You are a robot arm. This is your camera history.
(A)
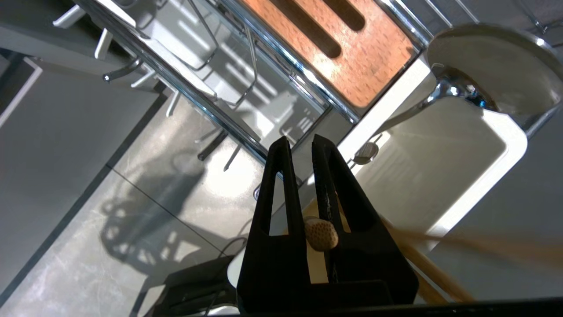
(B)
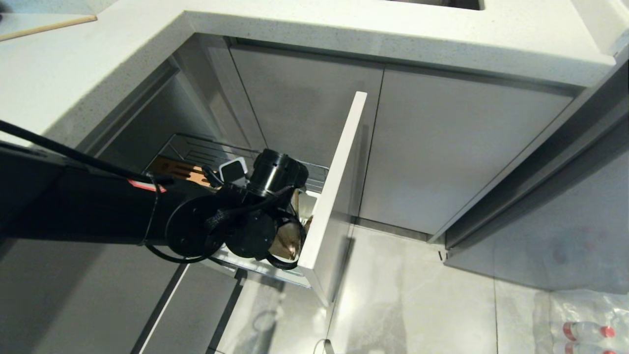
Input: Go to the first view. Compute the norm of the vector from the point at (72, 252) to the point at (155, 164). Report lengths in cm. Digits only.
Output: 35.3
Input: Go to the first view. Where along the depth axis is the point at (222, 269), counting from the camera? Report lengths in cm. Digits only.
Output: 76.9
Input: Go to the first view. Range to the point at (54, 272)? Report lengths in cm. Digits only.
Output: 79.9
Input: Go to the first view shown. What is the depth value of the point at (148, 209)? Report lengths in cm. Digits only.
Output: 77.2
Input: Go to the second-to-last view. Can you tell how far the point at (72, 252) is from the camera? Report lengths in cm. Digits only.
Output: 79.0
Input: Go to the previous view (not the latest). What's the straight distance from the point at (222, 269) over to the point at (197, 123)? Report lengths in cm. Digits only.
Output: 38.9
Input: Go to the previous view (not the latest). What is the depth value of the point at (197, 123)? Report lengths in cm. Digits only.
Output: 71.8
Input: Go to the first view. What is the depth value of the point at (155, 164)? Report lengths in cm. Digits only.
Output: 73.6
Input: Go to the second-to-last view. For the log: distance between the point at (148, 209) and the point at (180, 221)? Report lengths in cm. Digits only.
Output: 9.1
